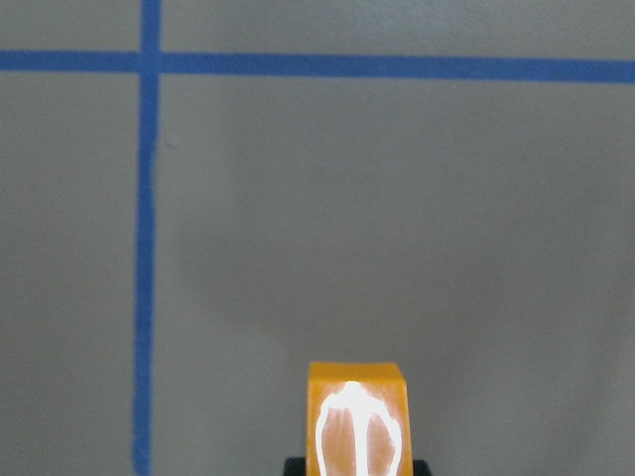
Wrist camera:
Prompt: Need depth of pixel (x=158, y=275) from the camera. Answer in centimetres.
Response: 22.1 cm

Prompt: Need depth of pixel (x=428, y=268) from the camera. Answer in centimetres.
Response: 20.9 cm

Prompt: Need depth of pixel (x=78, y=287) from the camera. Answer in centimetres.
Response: 22.6 cm

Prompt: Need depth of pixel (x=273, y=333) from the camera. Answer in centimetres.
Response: 21.7 cm

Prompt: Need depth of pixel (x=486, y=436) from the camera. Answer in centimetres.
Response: 20.8 cm

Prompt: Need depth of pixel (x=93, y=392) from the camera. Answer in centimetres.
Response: 22.7 cm

